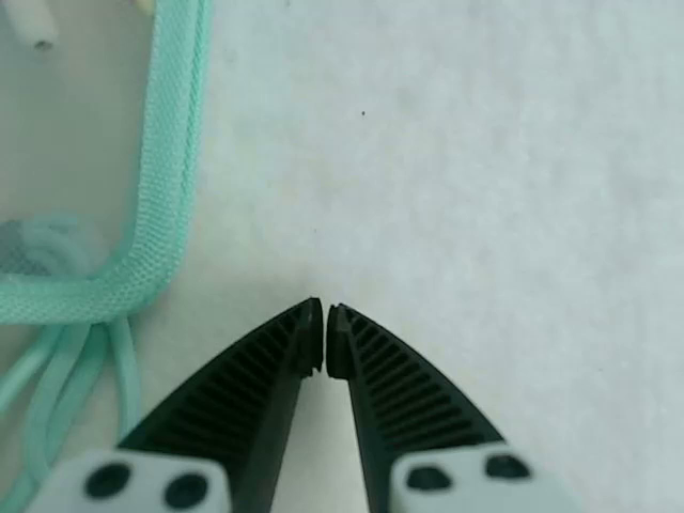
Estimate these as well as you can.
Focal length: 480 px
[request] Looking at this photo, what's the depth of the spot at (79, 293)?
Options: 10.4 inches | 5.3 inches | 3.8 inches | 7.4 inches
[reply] 5.3 inches
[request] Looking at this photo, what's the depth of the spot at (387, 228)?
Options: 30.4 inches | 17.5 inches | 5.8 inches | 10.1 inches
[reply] 5.8 inches
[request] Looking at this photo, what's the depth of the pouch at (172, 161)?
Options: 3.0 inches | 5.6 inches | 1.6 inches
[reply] 5.6 inches
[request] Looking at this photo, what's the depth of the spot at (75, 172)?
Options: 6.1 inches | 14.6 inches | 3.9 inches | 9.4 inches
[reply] 6.1 inches
